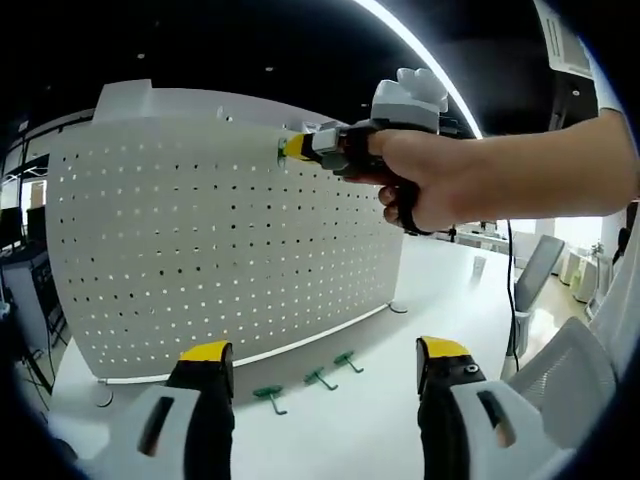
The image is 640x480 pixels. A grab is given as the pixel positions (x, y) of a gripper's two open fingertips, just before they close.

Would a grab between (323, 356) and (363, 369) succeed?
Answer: Yes

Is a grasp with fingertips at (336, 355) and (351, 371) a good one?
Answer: Yes

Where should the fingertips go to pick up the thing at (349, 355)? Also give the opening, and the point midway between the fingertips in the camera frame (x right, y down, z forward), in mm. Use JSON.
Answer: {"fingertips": [[335, 355], [359, 364]], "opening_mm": 48, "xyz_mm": [43, 203, 331]}

